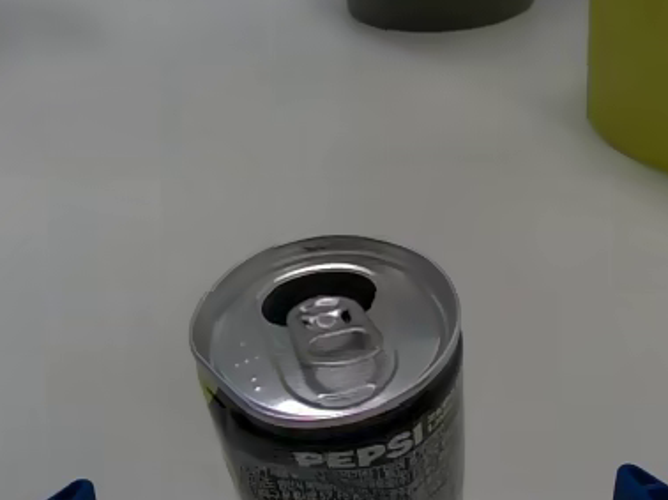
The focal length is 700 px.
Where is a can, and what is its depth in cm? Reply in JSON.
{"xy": [336, 403], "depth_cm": 12.1}
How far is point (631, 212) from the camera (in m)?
0.33
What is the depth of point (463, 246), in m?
0.32
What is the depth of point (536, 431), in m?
0.24
